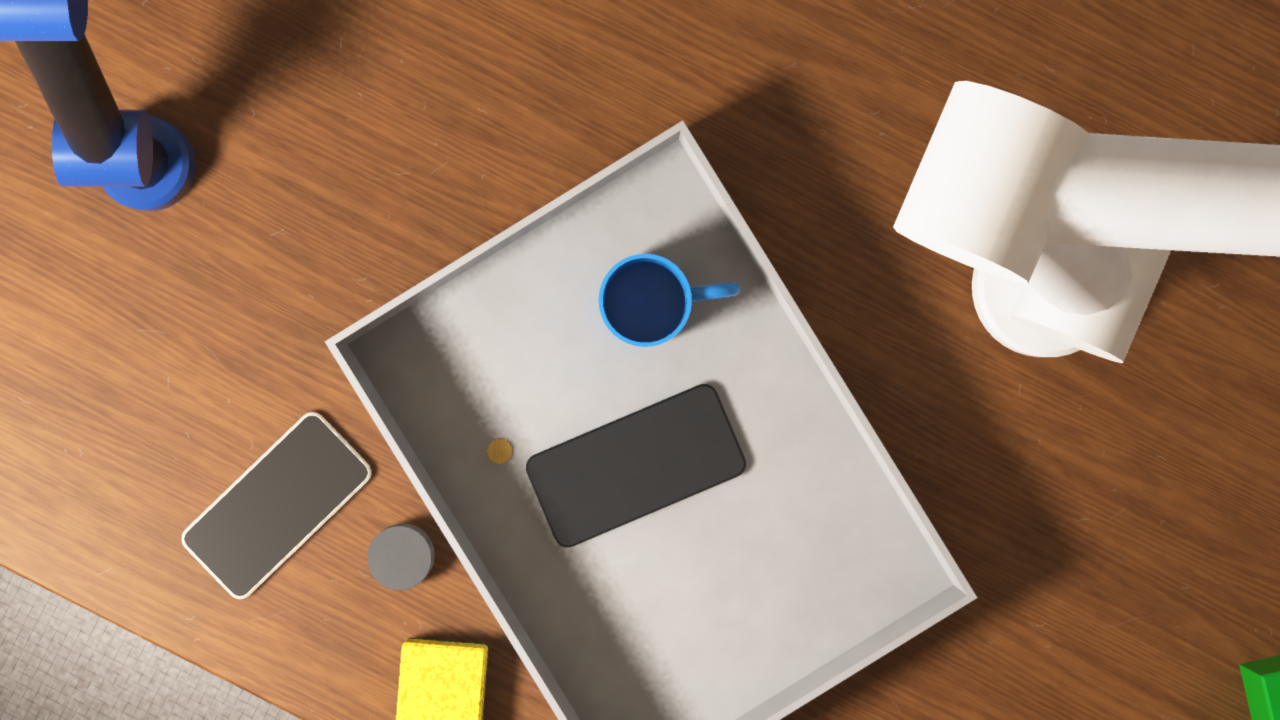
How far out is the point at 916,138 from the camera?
1.715m

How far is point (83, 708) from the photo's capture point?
2630 millimetres

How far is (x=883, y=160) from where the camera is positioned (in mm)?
1715

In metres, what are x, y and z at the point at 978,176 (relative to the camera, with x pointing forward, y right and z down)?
(1.225, 0.180, -0.098)

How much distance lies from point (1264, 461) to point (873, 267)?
1.068ft

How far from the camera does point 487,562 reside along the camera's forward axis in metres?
1.714

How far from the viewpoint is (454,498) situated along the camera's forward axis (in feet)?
5.621

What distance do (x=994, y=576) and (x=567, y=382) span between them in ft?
1.148

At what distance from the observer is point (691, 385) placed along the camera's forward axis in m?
1.713

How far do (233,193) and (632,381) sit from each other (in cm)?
32.9

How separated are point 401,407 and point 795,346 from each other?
0.297 meters

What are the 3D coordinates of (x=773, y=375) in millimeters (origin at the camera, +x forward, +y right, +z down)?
(1713, 99, 12)

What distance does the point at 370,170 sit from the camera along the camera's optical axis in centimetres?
171.5

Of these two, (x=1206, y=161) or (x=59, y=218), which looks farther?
(x=59, y=218)

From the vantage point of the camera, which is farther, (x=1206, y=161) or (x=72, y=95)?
(x=72, y=95)

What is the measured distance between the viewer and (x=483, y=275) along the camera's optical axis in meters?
1.712

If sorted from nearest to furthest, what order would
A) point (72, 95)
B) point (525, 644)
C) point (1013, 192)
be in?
point (1013, 192) < point (72, 95) < point (525, 644)
